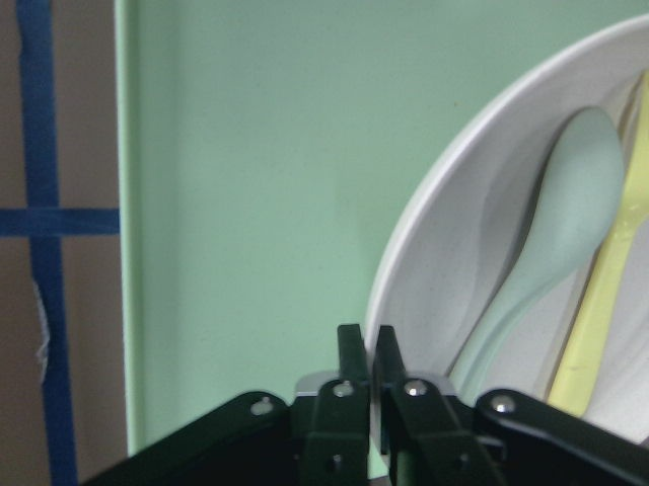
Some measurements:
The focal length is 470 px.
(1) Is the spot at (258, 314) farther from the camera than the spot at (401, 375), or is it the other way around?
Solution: It would be the spot at (258, 314).
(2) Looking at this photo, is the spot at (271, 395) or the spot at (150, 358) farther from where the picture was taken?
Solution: The spot at (150, 358), it's more distant.
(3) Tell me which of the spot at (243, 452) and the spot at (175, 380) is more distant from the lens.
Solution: The spot at (175, 380).
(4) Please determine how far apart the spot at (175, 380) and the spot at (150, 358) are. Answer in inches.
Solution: ~0.6 inches
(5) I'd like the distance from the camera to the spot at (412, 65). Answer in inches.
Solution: 7.8 inches from the camera.
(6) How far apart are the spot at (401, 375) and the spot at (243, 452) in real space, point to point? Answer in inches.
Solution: Looks like 1.7 inches.
